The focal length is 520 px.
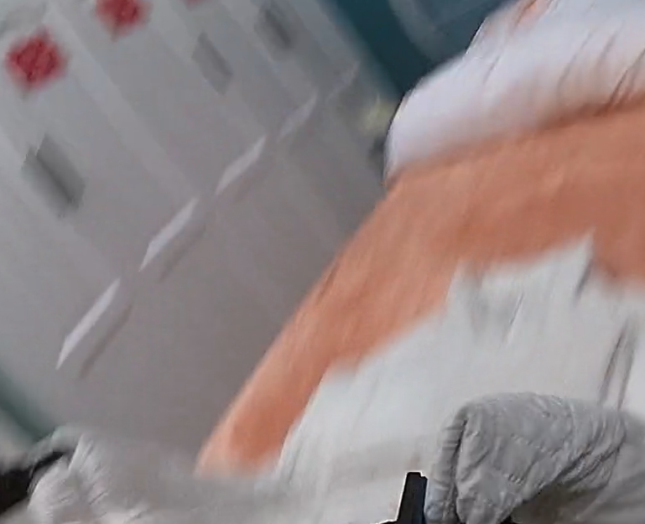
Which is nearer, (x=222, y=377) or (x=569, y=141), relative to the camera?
(x=569, y=141)

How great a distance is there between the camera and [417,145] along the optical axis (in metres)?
1.416

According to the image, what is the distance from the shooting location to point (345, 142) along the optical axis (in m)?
2.371

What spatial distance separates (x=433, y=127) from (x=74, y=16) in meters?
1.323

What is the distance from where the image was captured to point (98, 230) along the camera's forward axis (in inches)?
59.06

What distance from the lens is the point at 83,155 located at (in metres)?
1.505

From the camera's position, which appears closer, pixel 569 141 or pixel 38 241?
pixel 569 141

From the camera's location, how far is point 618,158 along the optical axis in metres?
0.819

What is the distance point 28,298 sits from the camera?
4.298 ft

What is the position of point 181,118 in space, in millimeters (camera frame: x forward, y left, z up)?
(1786, 528, 525)

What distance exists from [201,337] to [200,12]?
1.295 metres

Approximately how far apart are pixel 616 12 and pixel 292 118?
56.31 inches

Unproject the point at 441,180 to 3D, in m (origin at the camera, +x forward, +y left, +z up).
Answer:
(1.314, -0.302, 0.217)

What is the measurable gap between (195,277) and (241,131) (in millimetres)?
623

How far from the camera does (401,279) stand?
972 mm

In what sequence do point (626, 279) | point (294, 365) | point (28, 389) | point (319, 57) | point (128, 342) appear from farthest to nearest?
point (319, 57) > point (128, 342) > point (28, 389) > point (294, 365) > point (626, 279)

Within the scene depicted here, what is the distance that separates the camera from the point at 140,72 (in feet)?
5.553
